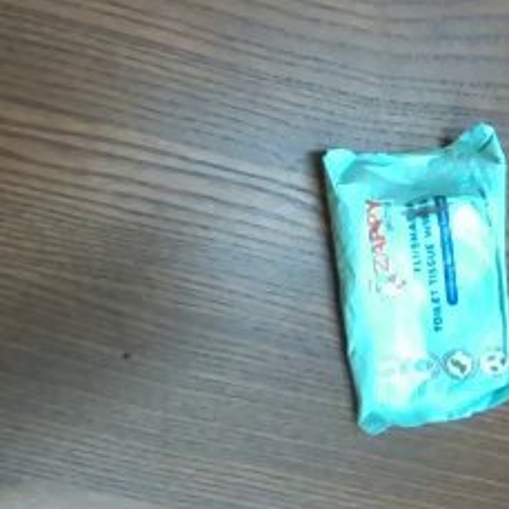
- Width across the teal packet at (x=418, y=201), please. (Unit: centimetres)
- 7.1 cm
